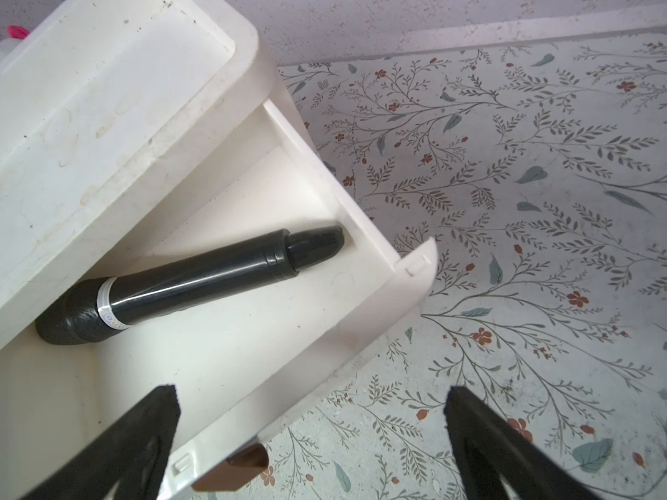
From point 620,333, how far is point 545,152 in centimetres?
19.0

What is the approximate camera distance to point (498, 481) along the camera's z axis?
3.31 inches

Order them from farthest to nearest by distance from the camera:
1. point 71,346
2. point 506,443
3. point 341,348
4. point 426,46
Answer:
point 426,46 → point 71,346 → point 341,348 → point 506,443

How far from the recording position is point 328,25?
50.0 cm

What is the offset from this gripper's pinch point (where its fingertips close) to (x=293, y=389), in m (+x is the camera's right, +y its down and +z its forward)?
(-0.009, 0.004, 0.018)

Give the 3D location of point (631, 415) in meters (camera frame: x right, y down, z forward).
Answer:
(0.239, 0.125, 0.249)

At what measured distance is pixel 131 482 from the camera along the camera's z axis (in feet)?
0.248

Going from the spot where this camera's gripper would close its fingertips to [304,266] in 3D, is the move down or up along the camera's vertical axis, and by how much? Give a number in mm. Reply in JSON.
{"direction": "up", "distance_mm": 39}

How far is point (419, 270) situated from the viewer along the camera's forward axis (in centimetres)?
11.5

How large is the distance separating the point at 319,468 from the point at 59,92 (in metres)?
0.413

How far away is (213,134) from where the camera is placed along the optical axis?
159 mm

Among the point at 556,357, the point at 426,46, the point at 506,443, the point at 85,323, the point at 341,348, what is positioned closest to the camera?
the point at 506,443

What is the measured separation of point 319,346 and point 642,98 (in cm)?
45.4

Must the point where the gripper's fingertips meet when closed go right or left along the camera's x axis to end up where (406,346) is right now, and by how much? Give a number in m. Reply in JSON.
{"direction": "right", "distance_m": 0.085}

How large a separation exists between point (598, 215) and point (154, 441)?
402 millimetres

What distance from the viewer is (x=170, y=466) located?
0.114 meters

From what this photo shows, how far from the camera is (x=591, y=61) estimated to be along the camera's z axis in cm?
36.8

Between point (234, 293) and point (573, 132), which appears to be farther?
point (573, 132)

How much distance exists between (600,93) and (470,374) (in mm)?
342

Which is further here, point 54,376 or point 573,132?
point 573,132

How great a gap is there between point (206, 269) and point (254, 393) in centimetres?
9.4

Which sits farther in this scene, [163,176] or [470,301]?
[470,301]

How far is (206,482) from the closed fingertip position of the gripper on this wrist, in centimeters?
6.9

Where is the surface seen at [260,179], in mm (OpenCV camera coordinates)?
(-58, -52, 216)

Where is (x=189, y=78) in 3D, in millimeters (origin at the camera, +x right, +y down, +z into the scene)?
(-101, -111, 184)

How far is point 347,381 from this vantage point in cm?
31.4

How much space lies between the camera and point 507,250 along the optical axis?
318 mm
